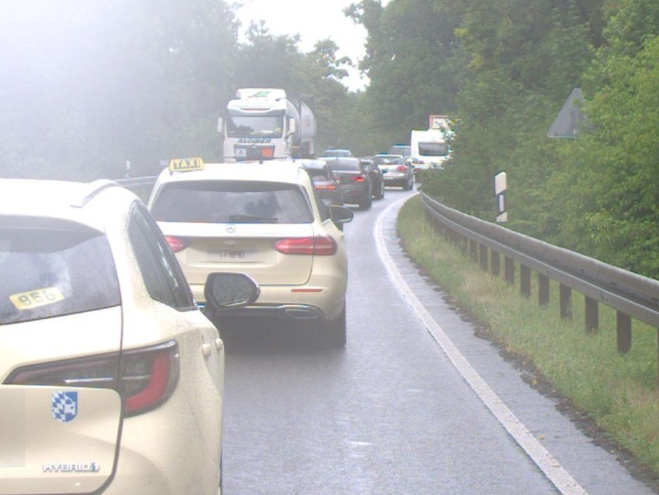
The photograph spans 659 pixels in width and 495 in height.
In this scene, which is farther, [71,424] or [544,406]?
[544,406]

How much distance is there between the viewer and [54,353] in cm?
679

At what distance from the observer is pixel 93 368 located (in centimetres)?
683

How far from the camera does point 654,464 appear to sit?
1239 centimetres

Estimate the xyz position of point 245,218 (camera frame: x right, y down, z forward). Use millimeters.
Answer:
(-650, -222, 19155)

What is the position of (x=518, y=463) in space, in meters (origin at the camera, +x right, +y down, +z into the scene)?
(0.95, 1.08, 12.55)

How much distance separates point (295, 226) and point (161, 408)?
12.1 metres

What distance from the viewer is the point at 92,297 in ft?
22.6

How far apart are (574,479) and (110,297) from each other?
5425 millimetres

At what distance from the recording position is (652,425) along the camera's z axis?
44.3ft

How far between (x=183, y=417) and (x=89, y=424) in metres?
0.34

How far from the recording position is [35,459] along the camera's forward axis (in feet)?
22.1

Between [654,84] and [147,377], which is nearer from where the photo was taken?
[147,377]

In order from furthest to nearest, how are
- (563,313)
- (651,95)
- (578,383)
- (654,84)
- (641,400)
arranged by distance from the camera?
1. (651,95)
2. (654,84)
3. (563,313)
4. (578,383)
5. (641,400)

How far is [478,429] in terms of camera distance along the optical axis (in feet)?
46.4

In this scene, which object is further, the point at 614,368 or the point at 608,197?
the point at 608,197

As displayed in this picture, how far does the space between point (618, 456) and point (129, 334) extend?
6526 mm

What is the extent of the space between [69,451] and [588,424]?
789cm

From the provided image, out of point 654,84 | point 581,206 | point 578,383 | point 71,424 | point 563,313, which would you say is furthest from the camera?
point 581,206

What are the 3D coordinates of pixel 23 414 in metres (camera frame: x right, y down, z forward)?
(-0.83, 0.45, 6.72)

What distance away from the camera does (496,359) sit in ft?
62.5

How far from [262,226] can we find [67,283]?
11.3 meters

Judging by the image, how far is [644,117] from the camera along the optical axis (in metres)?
32.7
